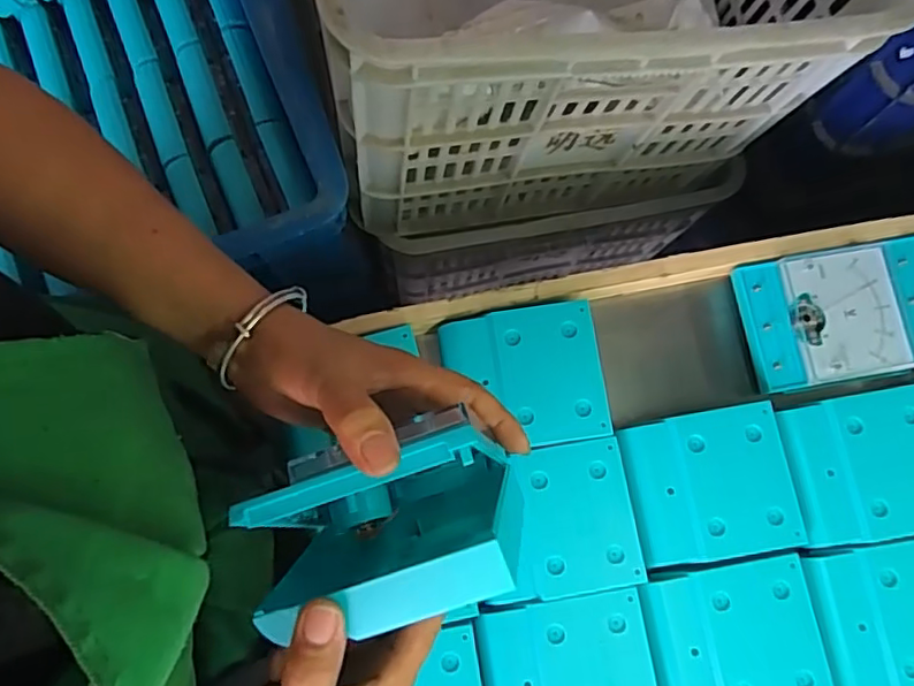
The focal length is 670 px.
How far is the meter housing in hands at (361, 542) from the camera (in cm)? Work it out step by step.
Edges: (255, 611), (523, 522)
Physical size ≈ 13.5 cm
Apparent size = √((523 − 255)² + (611 − 522)²) = 282 px
Depth = focal length × physical size ÷ apparent size = 670 × 13.5 ÷ 282 = 32.1 cm
